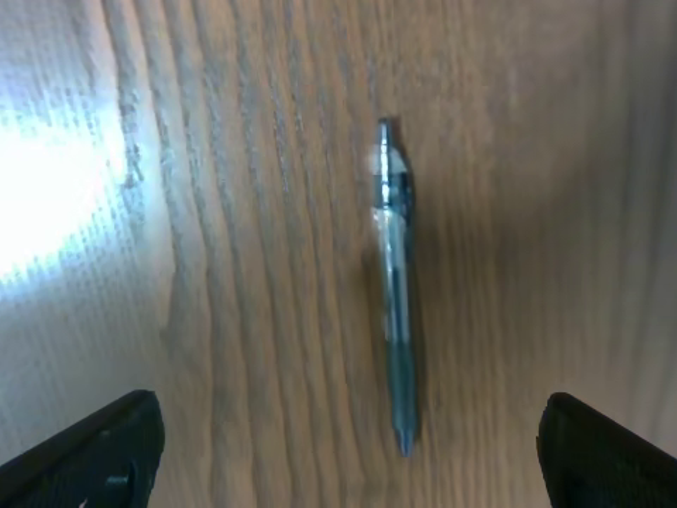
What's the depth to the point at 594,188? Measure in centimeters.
18.8 centimeters
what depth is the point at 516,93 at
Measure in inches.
7.0 inches
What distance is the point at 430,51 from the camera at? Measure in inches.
6.7 inches
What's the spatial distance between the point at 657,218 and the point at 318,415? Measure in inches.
6.7 inches
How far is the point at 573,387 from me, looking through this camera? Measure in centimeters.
21.0 centimeters
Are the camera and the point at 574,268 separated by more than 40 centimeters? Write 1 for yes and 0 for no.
0
